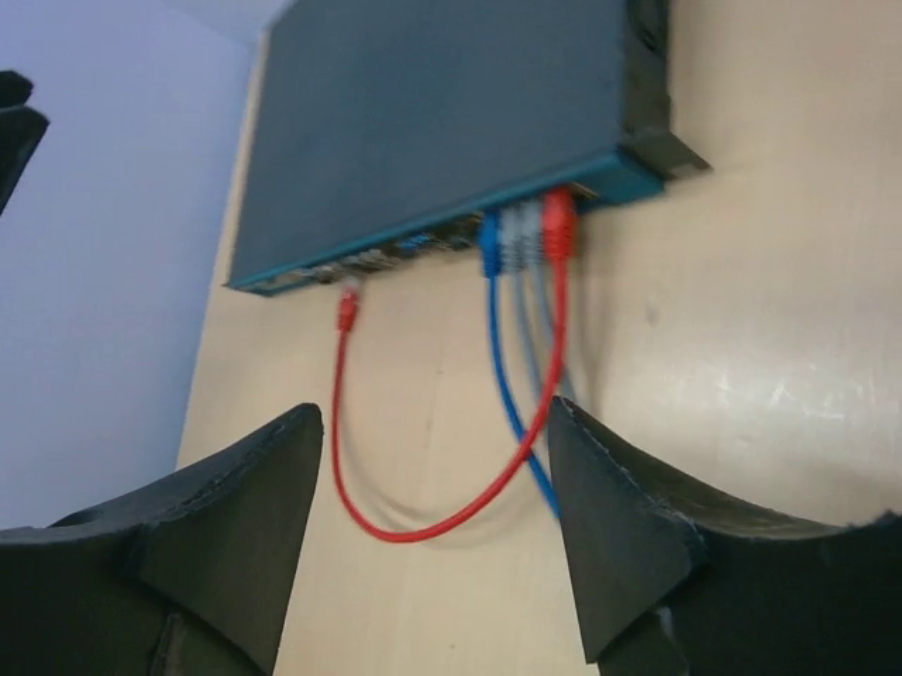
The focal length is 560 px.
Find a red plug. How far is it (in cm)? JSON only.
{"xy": [558, 214], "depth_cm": 26.8}
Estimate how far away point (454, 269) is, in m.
0.36
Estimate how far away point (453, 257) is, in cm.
36.5
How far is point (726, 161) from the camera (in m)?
0.24
